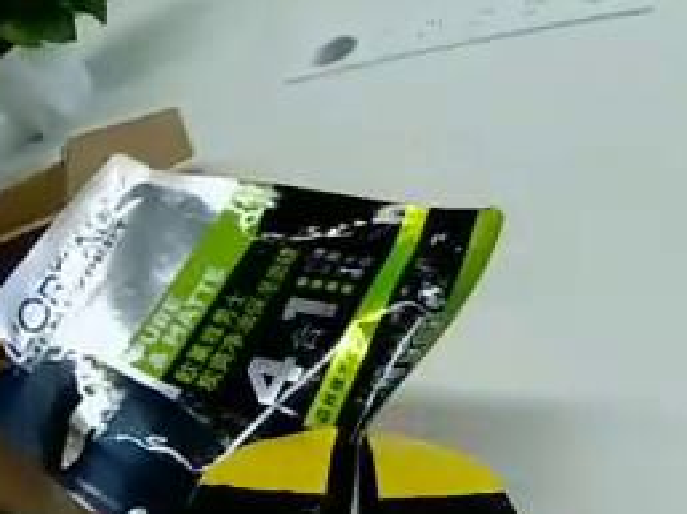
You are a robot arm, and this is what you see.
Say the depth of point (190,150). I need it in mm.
The camera is 409 mm from point (190,150).

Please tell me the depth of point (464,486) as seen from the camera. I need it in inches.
3.6 in or so.

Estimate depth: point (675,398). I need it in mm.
About 172 mm.

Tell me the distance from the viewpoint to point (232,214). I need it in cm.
It's about 18.1 cm away.

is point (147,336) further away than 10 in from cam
No.

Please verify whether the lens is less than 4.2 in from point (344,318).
No.

